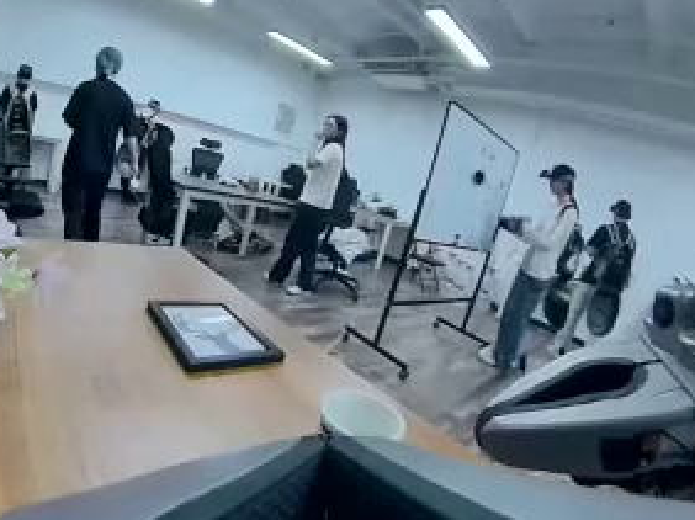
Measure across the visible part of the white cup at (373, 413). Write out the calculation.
Real size ≈ 7.8 cm
Edge pixels: (320, 410), (404, 416)
Apparent size = √((404 − 320)² + (416 − 410)²) = 84 px
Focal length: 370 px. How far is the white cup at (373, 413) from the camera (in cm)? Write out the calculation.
Distance = focal length × real size / apparent size = 370 × 7.8 / 84 = 34.4 cm
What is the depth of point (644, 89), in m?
3.529
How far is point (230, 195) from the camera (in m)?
3.064
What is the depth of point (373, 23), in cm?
482.4
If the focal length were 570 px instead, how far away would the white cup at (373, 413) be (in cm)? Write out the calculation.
Distance = focal length × real size / apparent size = 570 × 7.8 / 84 = 52.9 cm
